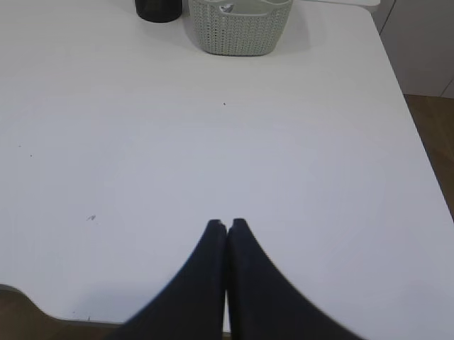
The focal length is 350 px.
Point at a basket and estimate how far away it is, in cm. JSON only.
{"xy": [238, 29], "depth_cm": 49.6}
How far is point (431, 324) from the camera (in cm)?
31.5
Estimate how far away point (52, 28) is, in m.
0.553
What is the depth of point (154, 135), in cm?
43.2
